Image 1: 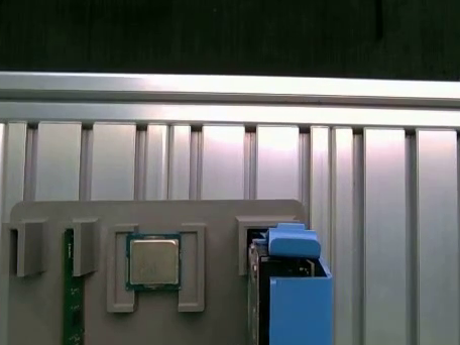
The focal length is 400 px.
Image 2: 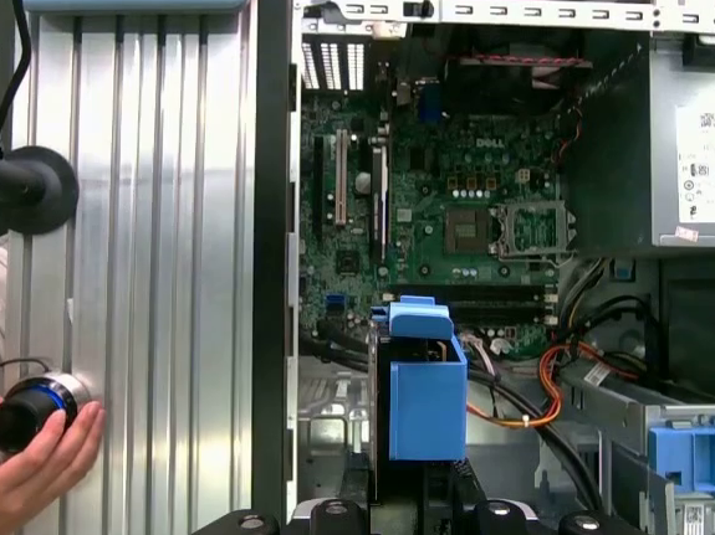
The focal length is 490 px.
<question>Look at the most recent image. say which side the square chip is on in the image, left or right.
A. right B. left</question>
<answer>A</answer>
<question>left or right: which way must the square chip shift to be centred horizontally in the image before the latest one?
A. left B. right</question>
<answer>B</answer>
